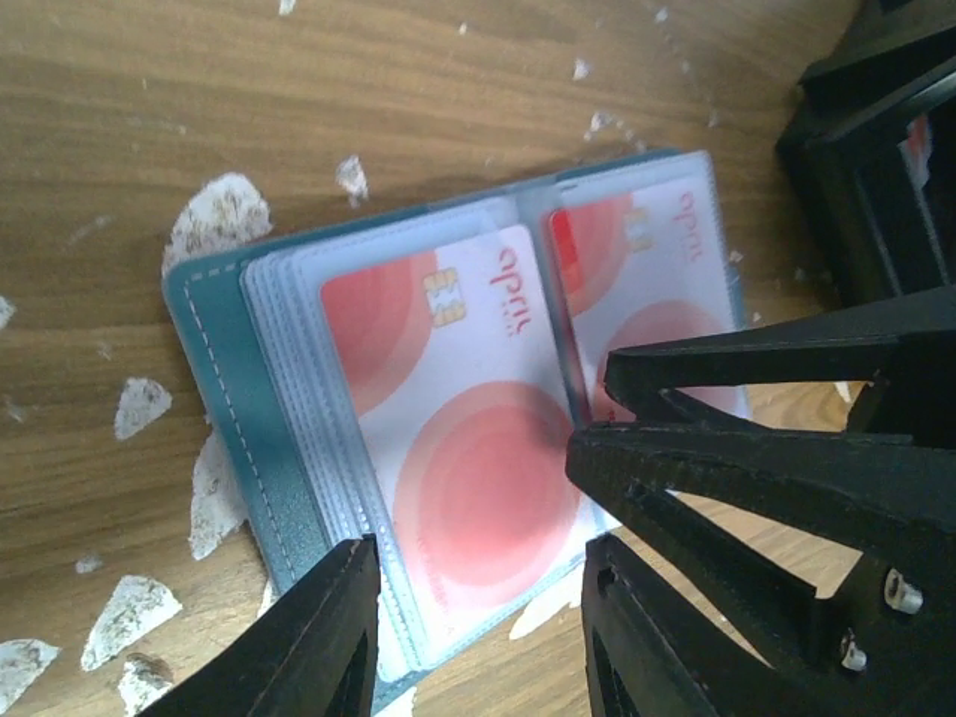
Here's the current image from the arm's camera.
How far must I push the gripper forward so the fingertips line up with the card holder located at <247, 309>? A rough figure will do.
=> 3 centimeters
Gripper needs to go left or right to reach the card holder located at <247, 309>?
=> left
tell me up or down in the wrist image to point at the card holder located at <247, 309>
=> up
